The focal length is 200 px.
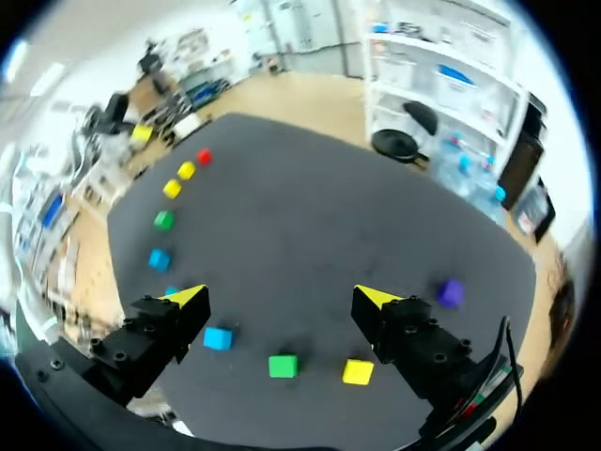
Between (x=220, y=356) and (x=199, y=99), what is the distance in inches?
165.50

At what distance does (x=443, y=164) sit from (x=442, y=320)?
38.91 inches

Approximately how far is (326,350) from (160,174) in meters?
0.688

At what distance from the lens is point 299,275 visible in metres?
0.295

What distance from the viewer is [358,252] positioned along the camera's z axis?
11.65 inches

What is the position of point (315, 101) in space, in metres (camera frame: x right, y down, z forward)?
(0.351, -1.513, 2.217)

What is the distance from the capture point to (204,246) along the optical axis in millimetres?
363

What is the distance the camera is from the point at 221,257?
341mm

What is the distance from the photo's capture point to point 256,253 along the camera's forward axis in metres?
0.332

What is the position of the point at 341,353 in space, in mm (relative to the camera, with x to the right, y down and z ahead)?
(72, 181, 215)

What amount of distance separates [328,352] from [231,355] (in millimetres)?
142

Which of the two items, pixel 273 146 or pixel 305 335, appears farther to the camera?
pixel 273 146

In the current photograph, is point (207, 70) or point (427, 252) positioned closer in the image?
point (427, 252)

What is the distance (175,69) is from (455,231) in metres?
4.540

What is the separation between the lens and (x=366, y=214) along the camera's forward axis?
0.331 meters

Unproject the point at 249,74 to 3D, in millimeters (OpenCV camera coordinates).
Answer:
(-901, -3386, 3709)

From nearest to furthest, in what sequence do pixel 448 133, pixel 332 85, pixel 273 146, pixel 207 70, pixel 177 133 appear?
pixel 273 146, pixel 448 133, pixel 177 133, pixel 332 85, pixel 207 70

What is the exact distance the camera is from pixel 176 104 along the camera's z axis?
2174mm

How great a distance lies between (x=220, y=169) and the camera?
491mm

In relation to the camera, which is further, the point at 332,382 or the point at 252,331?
the point at 252,331

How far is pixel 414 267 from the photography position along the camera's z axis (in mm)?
258

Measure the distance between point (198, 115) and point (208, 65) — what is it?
1420 mm

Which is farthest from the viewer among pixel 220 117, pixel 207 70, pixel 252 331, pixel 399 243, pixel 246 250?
pixel 207 70
